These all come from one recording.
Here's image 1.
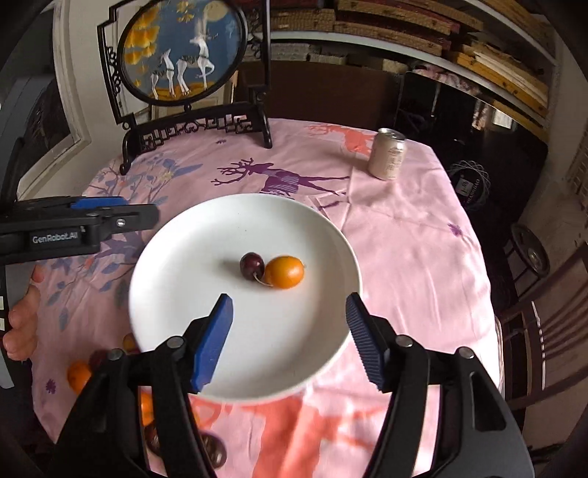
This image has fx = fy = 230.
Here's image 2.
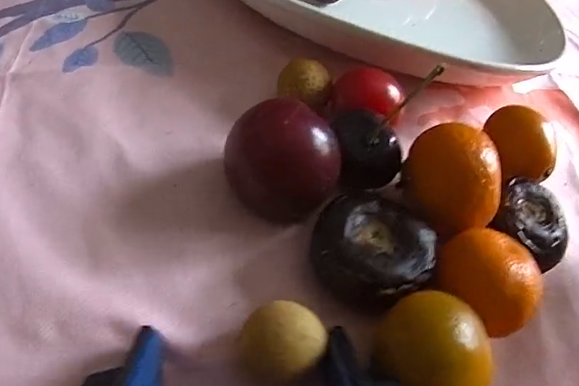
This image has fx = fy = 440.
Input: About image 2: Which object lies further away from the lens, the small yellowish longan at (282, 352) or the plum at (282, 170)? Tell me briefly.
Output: The plum is deeper.
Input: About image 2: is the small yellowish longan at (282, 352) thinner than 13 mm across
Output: No.
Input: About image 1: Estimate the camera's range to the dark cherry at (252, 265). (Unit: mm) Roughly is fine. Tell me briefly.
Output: Looks like 240 mm.
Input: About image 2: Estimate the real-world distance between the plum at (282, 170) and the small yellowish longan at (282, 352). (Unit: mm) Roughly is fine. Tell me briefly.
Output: The distance is about 57 mm.
